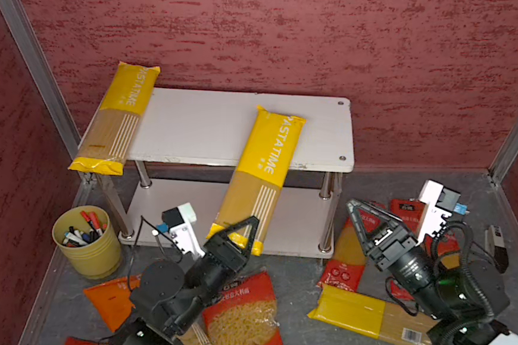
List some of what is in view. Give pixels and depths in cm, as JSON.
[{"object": "yellow pen cup", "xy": [86, 235], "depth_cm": 98.0}]
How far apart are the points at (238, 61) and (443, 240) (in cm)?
63.1
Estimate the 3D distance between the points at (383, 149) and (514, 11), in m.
0.43
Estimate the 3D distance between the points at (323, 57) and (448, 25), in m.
0.27
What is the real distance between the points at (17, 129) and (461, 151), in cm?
113.2
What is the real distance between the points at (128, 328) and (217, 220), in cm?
20.3
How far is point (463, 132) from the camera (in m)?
1.16
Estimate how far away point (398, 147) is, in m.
1.21
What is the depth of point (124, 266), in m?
1.02
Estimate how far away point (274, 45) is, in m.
0.96
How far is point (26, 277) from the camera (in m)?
0.99
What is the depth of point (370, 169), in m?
1.25
